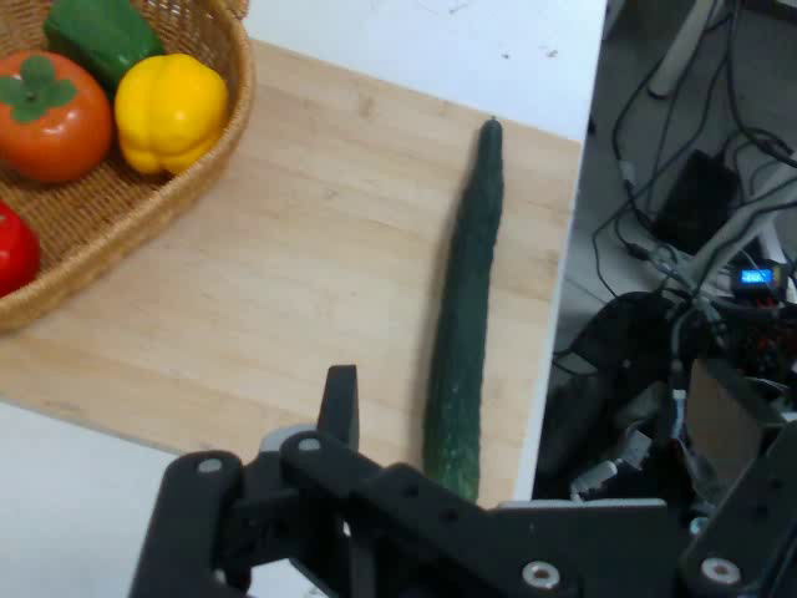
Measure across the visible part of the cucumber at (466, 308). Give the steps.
Physical size ≈ 3.4 cm
Endpoints: (439, 306), (487, 310)
Size in the image = sqrt((487 - 439)^2 + (310 - 306)^2) = 48 px
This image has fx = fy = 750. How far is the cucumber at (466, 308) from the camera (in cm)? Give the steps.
Depth = focal length * physical size / size in the image = 750 * 3.4 / 48 = 53.1 cm
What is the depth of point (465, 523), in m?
0.105
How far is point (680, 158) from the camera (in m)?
1.597
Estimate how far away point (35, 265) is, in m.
0.488
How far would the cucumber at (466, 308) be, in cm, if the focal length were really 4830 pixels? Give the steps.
Depth = focal length * physical size / size in the image = 4830 * 3.4 / 48 = 342.1 cm
